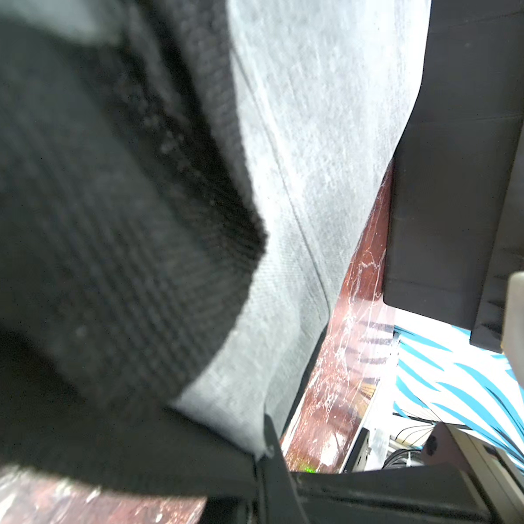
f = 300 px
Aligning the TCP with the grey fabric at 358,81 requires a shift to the right.
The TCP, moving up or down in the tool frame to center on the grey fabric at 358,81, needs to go 3.7 inches up.
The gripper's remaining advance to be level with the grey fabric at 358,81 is 2.6 inches.
